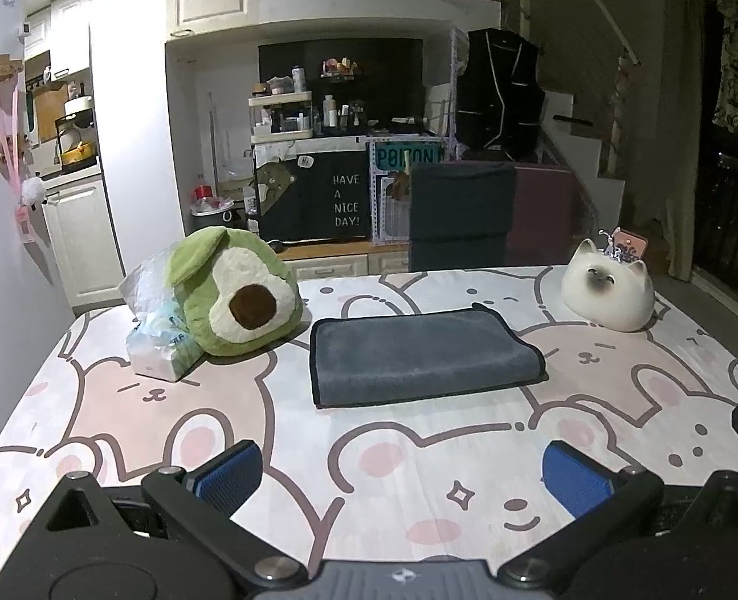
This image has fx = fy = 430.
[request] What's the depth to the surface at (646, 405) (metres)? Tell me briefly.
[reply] The surface at (646, 405) has a depth from the camera of 0.47 m.
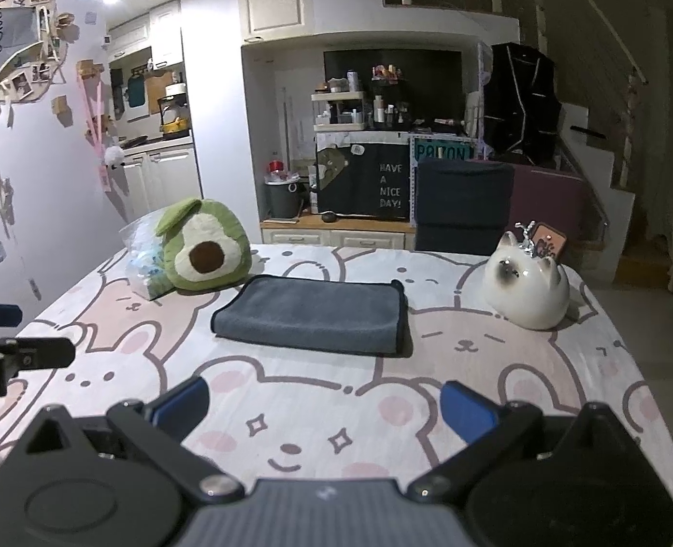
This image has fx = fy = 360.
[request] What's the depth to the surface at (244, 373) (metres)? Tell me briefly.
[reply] The surface at (244, 373) has a depth from the camera of 0.48 m.
